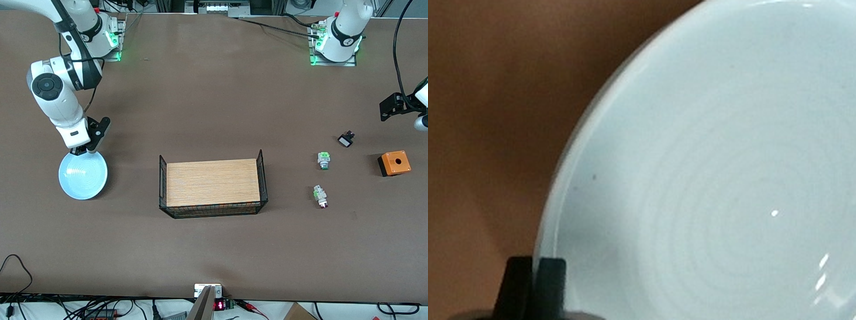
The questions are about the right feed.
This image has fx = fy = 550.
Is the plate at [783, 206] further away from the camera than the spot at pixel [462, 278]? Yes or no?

No.

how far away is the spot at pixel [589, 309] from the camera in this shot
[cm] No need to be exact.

The depth is 18 cm.

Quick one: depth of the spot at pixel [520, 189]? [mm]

I'd estimate 231 mm.

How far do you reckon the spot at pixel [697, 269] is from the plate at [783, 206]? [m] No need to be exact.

Around 0.04 m, point to point.

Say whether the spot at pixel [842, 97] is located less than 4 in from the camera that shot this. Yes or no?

No.

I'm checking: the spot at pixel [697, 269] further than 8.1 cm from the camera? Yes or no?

Yes.

